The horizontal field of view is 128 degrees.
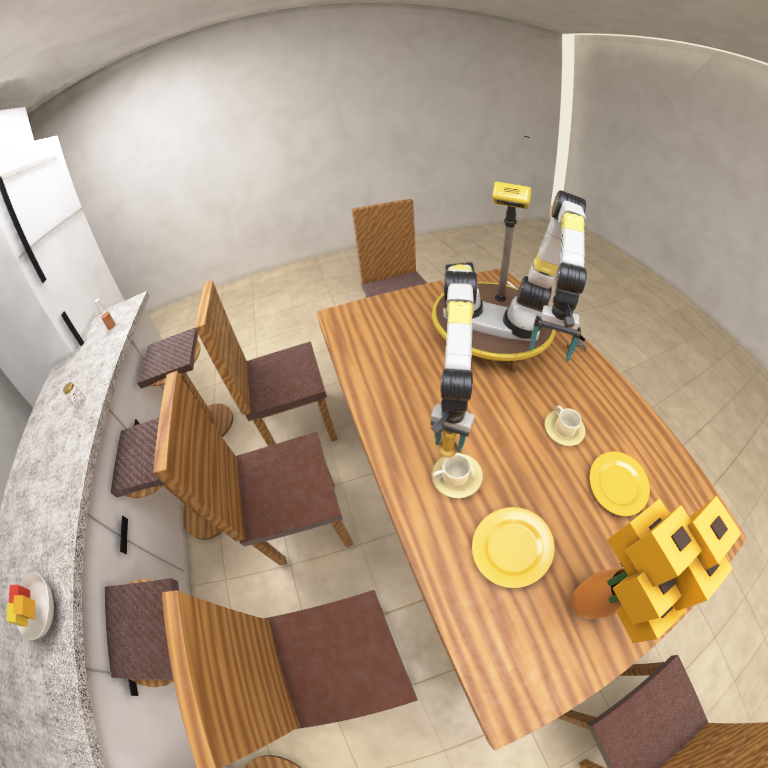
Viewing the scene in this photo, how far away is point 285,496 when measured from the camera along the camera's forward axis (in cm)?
140.5

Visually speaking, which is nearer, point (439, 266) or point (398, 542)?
point (398, 542)

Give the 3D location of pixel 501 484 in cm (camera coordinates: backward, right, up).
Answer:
(-105.5, 38.7, -33.1)

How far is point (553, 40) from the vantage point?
8.378ft

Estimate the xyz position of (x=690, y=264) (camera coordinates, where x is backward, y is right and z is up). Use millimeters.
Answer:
(-2881, 3806, 1484)

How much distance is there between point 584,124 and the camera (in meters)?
3.45

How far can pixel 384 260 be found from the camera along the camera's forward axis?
246.4 centimetres

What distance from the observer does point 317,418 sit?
2.31m

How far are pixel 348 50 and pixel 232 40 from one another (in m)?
1.22

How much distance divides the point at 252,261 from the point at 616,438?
4.07 m

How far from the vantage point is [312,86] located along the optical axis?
102.47 inches

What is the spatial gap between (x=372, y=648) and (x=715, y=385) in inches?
136.14

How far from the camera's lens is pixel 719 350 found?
243.2 cm

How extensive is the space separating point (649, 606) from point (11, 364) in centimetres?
325.8

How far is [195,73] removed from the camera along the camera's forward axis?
6.746 ft

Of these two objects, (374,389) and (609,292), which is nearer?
(374,389)

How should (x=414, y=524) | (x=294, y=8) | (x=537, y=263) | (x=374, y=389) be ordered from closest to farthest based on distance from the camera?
(x=414, y=524)
(x=537, y=263)
(x=374, y=389)
(x=294, y=8)

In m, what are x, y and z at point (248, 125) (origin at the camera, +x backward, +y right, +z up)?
(-2.693, -1.419, 2.708)

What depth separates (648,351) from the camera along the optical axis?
2.50 meters

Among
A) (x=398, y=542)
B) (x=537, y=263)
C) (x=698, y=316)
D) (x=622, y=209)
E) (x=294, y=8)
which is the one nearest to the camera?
(x=537, y=263)

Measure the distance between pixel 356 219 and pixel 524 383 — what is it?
5.219ft

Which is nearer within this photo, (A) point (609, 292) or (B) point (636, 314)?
(B) point (636, 314)

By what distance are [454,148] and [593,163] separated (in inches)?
88.35
